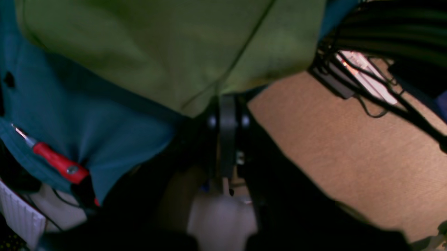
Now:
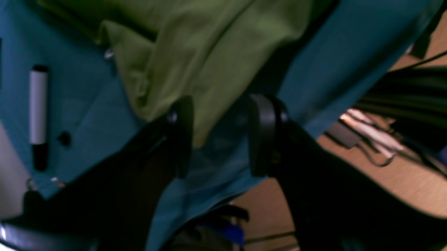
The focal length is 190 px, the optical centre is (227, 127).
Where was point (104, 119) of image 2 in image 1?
[30, 52]
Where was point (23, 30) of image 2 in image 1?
out of view
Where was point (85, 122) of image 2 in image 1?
[12, 57]
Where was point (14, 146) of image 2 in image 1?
out of view
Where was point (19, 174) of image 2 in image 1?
out of view
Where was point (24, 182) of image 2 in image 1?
out of view
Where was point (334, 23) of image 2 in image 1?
out of view
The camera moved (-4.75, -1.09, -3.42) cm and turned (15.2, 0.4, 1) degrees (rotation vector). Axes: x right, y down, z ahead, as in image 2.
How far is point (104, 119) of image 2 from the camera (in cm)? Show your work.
Match in image 1: (30, 52)
Lens distortion: too large to triangulate
Estimated depth ≈ 22.8 cm
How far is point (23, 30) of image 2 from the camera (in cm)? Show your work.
Match in image 1: out of view, so can't triangulate
Estimated depth ≈ 23.3 cm
